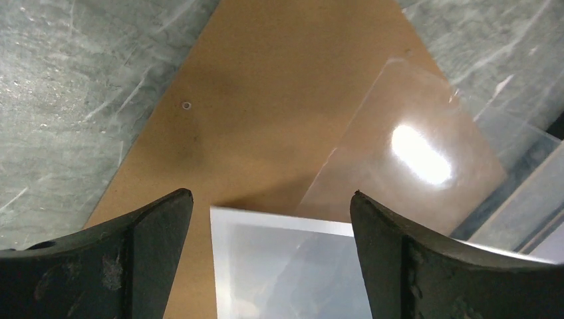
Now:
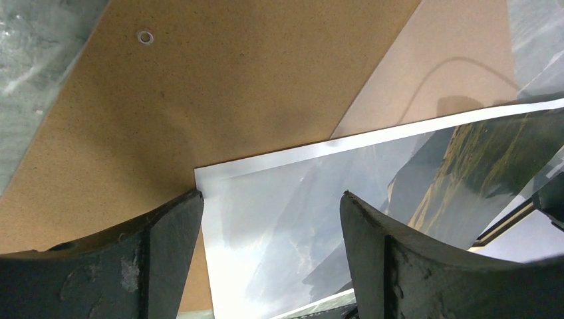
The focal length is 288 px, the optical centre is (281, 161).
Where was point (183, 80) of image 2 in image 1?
[208, 129]
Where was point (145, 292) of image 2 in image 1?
on the gripper
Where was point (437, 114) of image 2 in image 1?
hidden
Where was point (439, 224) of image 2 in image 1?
hidden
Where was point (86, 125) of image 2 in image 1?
[147, 161]
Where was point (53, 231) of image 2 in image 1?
hidden
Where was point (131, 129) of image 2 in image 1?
[174, 163]
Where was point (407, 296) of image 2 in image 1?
on the gripper
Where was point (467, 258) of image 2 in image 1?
on the gripper
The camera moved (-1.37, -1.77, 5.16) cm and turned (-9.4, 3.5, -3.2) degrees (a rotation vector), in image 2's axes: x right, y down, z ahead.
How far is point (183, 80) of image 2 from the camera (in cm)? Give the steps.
Same point in image 1: (208, 129)
Lens distortion: small
With the camera's turn undone = (208, 129) rotated by (9.4, -3.5, 3.2) degrees = (189, 74)
Disparity in x = 189 − 183 = 6 px, too small to triangulate
Depth by eye ≈ 10.7 cm
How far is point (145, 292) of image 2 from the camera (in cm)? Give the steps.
Same point in image 1: it moves with the camera, so can't triangulate
Depth by eye ≈ 8.8 cm
